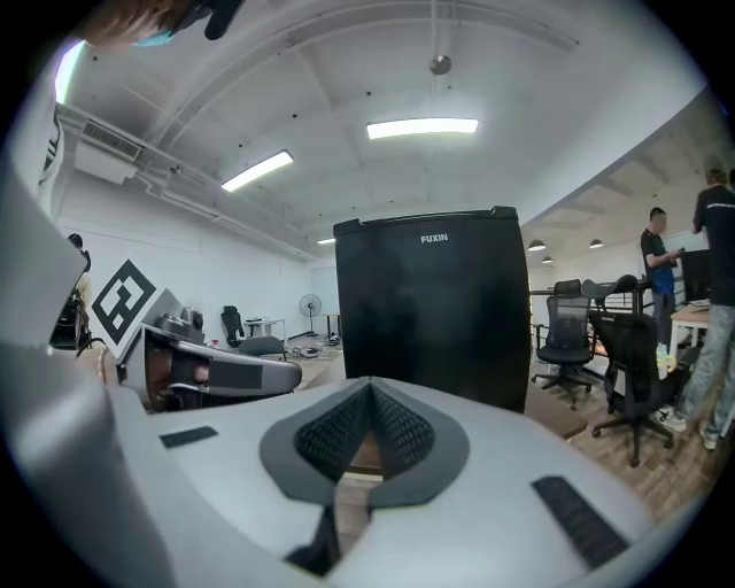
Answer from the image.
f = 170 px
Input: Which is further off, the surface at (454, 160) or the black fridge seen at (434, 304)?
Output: surface at (454, 160)
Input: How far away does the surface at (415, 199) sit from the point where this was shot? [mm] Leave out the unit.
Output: 4641
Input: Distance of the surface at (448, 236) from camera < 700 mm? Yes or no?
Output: yes
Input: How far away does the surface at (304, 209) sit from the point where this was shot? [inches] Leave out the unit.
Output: 185.3
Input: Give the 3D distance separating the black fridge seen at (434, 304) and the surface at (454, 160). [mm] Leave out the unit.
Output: 4176
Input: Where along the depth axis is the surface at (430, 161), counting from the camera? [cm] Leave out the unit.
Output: 304.0
